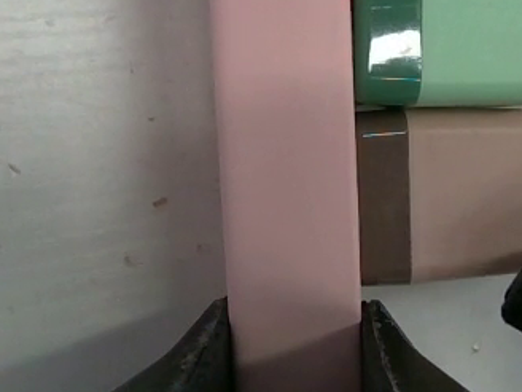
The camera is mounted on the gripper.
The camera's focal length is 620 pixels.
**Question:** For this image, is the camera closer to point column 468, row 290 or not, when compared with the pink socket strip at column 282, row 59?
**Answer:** No

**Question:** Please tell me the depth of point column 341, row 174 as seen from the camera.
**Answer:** Approximately 0.121 metres.

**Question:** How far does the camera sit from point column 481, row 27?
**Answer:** Roughly 0.122 metres.

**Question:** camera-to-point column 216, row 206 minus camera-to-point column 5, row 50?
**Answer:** by 0.023 metres

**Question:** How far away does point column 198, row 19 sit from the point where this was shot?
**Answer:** Maybe 0.155 metres.

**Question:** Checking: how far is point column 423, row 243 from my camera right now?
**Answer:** I'd estimate 0.136 metres.

